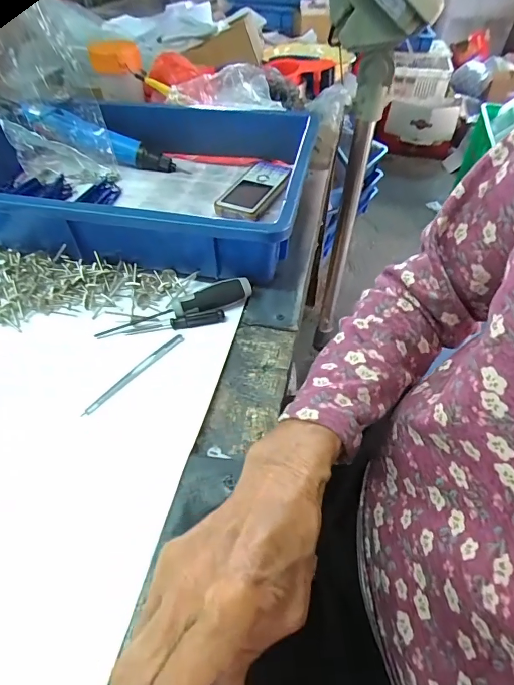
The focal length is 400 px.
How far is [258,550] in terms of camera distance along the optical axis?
17.5 centimetres

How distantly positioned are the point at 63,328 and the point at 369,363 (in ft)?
0.951

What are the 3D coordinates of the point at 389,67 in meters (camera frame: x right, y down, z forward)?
(0.213, -0.443, 0.644)

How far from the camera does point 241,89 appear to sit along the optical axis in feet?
2.119

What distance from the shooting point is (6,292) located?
39.4cm

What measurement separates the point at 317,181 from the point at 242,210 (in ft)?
0.554

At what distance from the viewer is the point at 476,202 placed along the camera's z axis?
25.5 cm

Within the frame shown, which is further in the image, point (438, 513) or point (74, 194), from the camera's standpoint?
point (74, 194)

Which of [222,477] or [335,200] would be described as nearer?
[222,477]

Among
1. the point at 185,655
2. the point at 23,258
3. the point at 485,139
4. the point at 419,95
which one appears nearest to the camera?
the point at 185,655

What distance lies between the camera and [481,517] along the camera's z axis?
0.205m

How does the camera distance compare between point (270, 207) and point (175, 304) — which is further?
point (270, 207)

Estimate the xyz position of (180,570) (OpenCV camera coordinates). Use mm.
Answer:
(-33, 100, 175)

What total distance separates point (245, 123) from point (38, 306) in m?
0.374

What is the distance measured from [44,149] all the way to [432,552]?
0.646 metres

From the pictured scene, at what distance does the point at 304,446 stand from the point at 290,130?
19.33 inches

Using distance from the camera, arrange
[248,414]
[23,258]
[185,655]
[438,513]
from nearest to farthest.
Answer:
[185,655] → [438,513] → [248,414] → [23,258]

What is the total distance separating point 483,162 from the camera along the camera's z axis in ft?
0.819

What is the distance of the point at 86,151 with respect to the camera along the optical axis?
0.577 meters

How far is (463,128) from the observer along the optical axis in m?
2.239

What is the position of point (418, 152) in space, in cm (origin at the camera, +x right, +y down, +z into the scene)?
(93.4, -110.3, 231.5)

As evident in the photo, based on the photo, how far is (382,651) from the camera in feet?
0.875

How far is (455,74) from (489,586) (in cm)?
288.6
